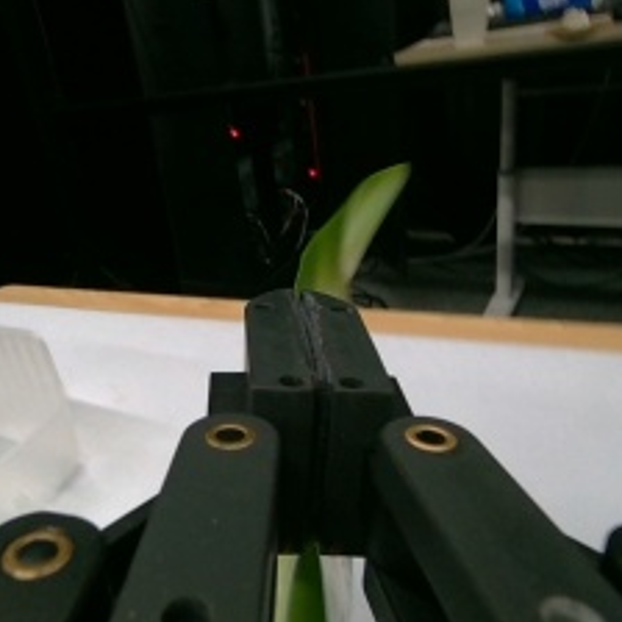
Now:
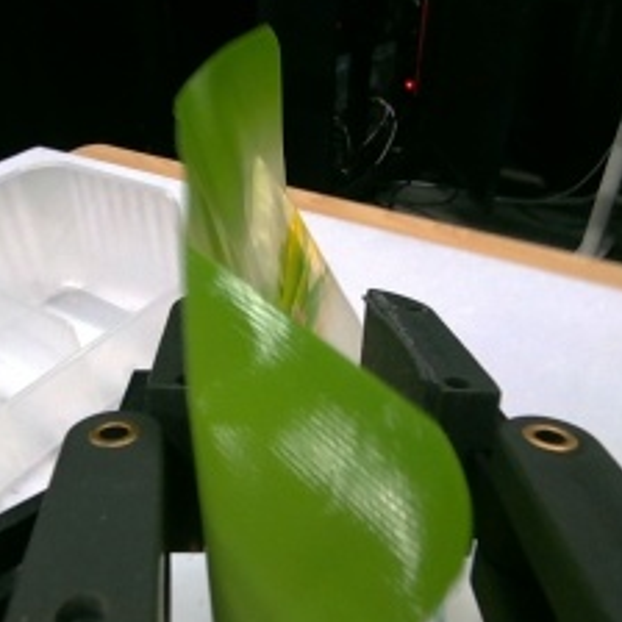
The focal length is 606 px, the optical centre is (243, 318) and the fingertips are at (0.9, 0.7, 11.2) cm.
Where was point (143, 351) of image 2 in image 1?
[35, 474]
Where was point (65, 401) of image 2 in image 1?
out of view
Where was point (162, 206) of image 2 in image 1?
[32, 346]
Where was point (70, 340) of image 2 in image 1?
out of view
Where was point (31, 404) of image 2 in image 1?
out of view
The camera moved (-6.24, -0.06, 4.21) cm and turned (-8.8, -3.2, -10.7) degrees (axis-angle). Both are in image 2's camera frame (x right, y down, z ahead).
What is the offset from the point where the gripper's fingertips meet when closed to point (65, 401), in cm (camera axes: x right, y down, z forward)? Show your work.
Match in image 1: out of view, so can't triangulate
Estimated depth: about 29.7 cm
Right of the camera = (x - centre x) * depth / focal length = (65 - 243) * 29.7 / 606 = -8.7 cm
Down from the camera = (y - centre y) * depth / focal length = (401 - 318) * 29.7 / 606 = 4.1 cm
Offset = (right, down, depth) - fingertips = (-8.7, 4.1, 29.7) - (0.9, 0.7, 11.2) = (-9.6, 3.4, 18.5) cm
Would closing now pinch that exact spot? no
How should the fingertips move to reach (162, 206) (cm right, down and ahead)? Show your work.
Match in image 1: (32, 346)
Lens distortion: small
With the camera's turn undone = (32, 346) rotated by (8.8, 3.2, 10.7) degrees = (74, 217)
Disparity in x = 74 - 162 = -88 px
Pixels from centre = 74 - 243 = -169 px
Depth = (focal length * move right - pixels from centre * move ahead) / disparity = (606 * (-6.24) - (-169) * 4.21) / (-88) = (-3781.44 - (-711.49)) / (-88) = -3069.95 / (-88) = 34.9 cm
Right of the camera = (x - centre x) * depth / focal length = (162 - 243) * 34.9 / 606 = -4.7 cm
Down from the camera = (y - centre y) * depth / focal length = (206 - 318) * 34.9 / 606 = -6.5 cm
Offset = (right, down, depth) - fingertips = (-4.7, -6.5, 34.9) - (0.9, 0.7, 11.2) = (-5.6, -7.2, 23.7) cm
Would closing now pinch that exact spot? no
